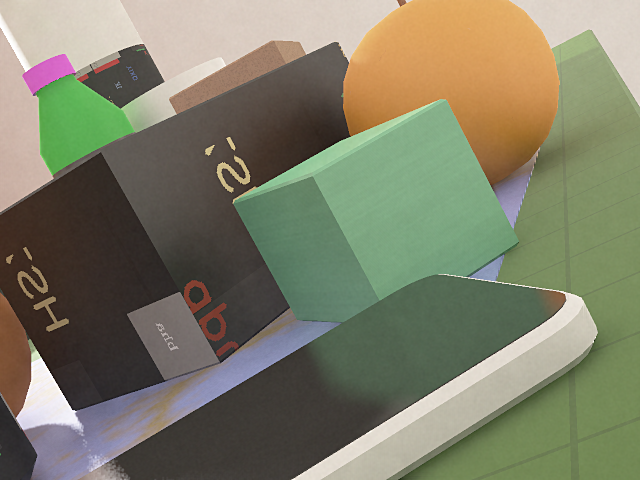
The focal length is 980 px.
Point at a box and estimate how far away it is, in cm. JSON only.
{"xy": [164, 236], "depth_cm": 27.9}
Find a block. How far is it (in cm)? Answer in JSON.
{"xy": [377, 216], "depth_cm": 22.0}
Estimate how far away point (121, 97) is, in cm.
70.9
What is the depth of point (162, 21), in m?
3.987
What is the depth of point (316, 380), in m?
0.177
